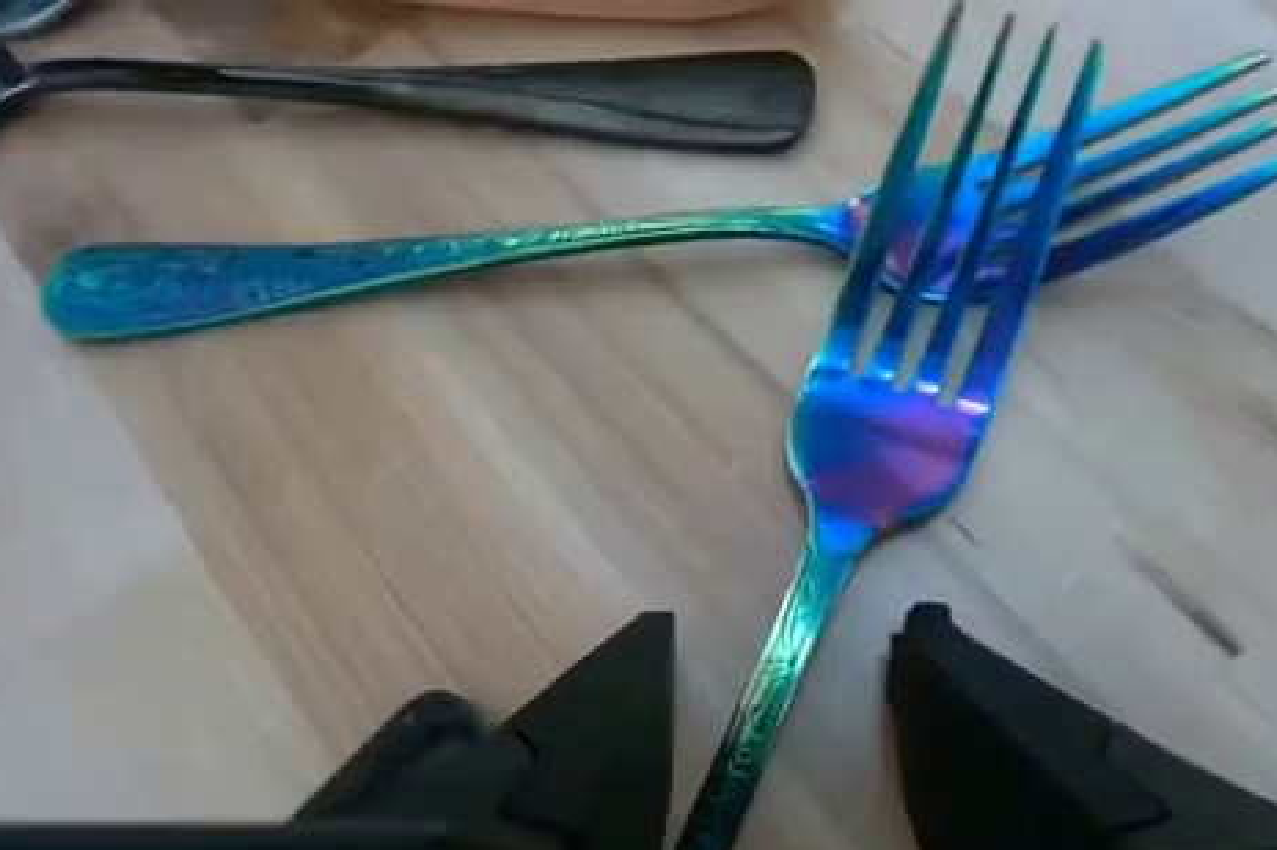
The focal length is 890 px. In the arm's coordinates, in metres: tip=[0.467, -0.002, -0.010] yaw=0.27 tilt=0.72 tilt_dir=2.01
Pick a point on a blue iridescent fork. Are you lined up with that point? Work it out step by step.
Blue iridescent fork: pixel (868, 455)
Where the gripper would land if lowered vertically: (780, 650)
Gap right in the image ≈ 0.011 m
Gap up in the image ≈ 0.021 m
Image right, in the arm's axes = (cos(yaw), sin(yaw)) = (cos(0.27), sin(0.27)) = (0.964, 0.267)
Image up, in the arm's axes = (-sin(yaw), cos(yaw)) = (-0.267, 0.964)
Move = gap right × image right + gap up × image up = 0.011 × (0.964, 0.267) + 0.021 × (-0.267, 0.964) = (0.005, 0.023) m
New position = tip + move = (0.467, -0.002) + (0.005, 0.023) = (0.472, 0.021) m
Distance to move = √(0.005² + 0.023²) = 0.024 m
Lined up (within 0.02 m)? 0.024 ≥ 0.02, so no
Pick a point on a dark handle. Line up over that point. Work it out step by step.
Dark handle: pixel (400, 97)
Where the gripper would land if lowered vertically: (780, 650)
Gap right in the image ≈ -0.052 m
Gap up in the image ≈ 0.079 m
Image right, in the arm's axes = (cos(yaw), sin(yaw)) = (cos(0.27), sin(0.27)) = (0.964, 0.267)
Image up, in the arm's axes = (-sin(yaw), cos(yaw)) = (-0.267, 0.964)
Move = gap right × image right + gap up × image up = -0.052 × (0.964, 0.267) + 0.079 × (-0.267, 0.964) = (-0.071, 0.062) m
New position = tip + move = (0.467, -0.002) + (-0.071, 0.062) = (0.396, 0.060) m
Distance to move = √((-0.071)² + 0.062²) = 0.094 m
Lined up already (within 0.02 m)? 0.094 ≥ 0.02, so no
